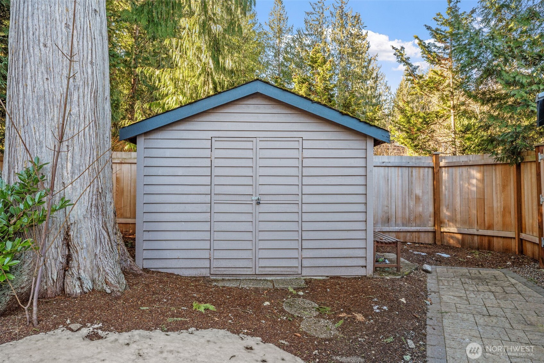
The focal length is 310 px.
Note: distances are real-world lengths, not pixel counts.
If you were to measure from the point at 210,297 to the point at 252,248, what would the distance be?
1052mm

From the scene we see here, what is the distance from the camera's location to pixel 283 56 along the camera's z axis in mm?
16078

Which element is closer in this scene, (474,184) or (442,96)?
(474,184)

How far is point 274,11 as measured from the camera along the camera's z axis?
1647 cm

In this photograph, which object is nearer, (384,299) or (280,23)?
(384,299)

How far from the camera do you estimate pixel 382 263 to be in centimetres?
447

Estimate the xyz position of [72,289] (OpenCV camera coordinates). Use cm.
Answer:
(-171, 92, 268)

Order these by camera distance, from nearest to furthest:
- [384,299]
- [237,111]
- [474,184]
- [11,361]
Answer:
[11,361] < [384,299] < [237,111] < [474,184]

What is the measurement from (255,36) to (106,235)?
1490 centimetres

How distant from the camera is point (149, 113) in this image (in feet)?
38.0

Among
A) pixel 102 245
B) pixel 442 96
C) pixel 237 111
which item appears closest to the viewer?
pixel 102 245

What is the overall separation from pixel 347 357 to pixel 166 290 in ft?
6.12

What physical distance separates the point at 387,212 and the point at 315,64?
8525 mm

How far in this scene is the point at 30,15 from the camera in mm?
2730

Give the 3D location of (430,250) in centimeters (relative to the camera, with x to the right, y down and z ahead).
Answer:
(312, 135, 616)

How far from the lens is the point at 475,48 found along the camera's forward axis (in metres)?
6.26

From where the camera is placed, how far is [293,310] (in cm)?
323

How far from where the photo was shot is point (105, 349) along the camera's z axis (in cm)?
205

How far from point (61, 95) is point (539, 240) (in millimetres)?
6489

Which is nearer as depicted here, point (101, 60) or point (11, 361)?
point (11, 361)

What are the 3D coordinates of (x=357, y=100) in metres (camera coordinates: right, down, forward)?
(3.74, -3.50, 13.61)

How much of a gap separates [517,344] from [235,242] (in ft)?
10.2

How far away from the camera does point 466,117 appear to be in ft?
23.9
